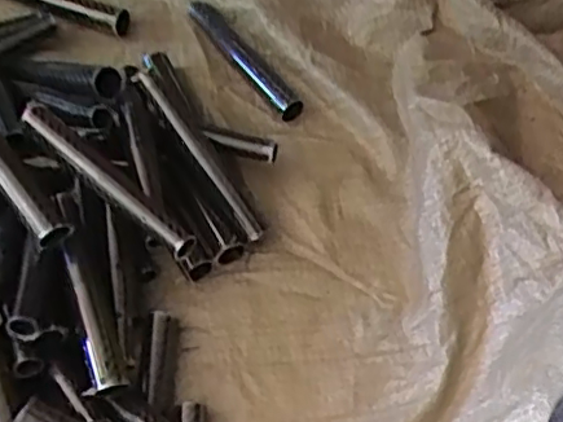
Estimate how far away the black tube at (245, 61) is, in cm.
64.2
